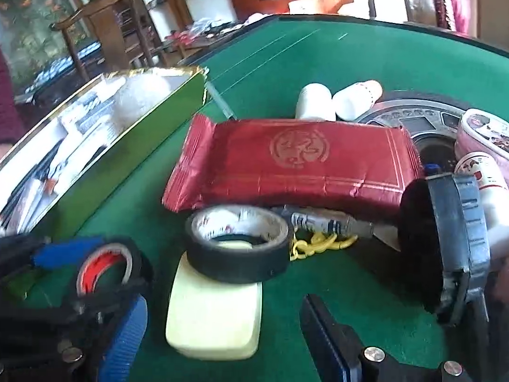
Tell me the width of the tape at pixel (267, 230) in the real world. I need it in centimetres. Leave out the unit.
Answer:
5.3
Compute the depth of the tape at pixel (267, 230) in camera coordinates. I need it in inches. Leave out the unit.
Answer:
6.2
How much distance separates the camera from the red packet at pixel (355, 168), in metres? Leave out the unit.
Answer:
0.158
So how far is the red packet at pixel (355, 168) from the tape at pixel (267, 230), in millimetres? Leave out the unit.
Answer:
66
